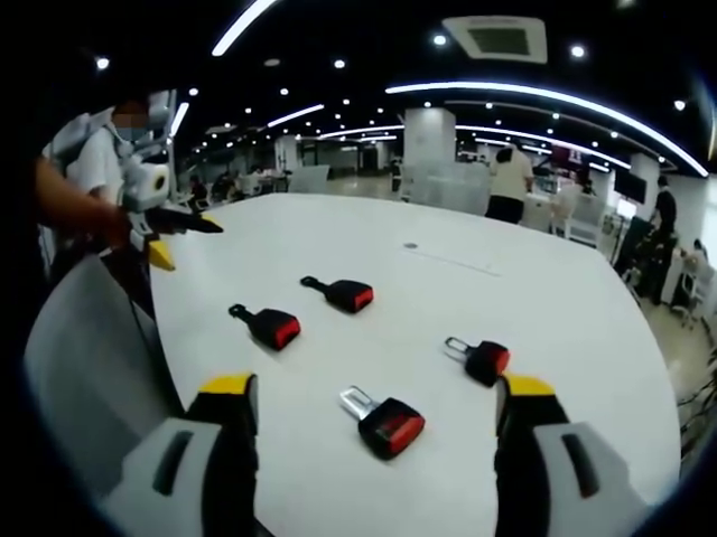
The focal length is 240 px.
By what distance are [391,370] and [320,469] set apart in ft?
0.475

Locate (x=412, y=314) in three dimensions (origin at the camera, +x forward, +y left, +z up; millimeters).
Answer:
(365, -72, -66)

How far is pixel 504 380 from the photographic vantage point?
0.117 m

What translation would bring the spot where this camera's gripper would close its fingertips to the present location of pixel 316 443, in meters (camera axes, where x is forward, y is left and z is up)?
(0.054, 0.053, -0.102)

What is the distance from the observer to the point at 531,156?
181.82 inches

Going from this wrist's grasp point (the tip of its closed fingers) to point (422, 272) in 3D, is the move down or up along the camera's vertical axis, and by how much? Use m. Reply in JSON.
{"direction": "up", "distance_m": 0.063}

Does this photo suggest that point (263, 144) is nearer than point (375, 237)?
No

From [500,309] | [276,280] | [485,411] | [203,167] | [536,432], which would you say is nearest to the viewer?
[536,432]

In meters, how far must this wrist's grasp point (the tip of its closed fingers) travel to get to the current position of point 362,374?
0.149

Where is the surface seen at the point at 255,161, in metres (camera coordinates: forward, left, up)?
(5.722, 3.216, 3.226)

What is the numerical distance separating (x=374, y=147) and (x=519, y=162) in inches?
185.19

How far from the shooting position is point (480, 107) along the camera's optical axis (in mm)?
4112

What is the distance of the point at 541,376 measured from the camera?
0.745 feet

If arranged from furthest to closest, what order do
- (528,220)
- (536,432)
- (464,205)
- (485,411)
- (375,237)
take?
(528,220), (464,205), (375,237), (485,411), (536,432)

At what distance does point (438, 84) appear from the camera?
317.1 cm

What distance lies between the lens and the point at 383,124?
18.160 feet

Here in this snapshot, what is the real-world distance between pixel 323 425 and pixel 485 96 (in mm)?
5581

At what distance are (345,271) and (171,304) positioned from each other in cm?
39.7

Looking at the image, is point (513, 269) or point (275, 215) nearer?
point (513, 269)

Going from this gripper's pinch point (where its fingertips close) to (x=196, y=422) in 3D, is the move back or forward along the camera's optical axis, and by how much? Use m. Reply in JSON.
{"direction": "back", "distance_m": 0.049}

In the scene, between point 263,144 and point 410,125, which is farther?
point 263,144

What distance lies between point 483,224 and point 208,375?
3.315 ft

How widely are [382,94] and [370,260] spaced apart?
5555 millimetres

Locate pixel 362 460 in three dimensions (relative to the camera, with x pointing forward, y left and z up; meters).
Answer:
(0.165, 0.005, -0.171)

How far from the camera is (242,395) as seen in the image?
0.107 m

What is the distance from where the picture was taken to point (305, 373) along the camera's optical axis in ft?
0.854

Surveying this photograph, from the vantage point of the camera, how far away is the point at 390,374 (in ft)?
0.858
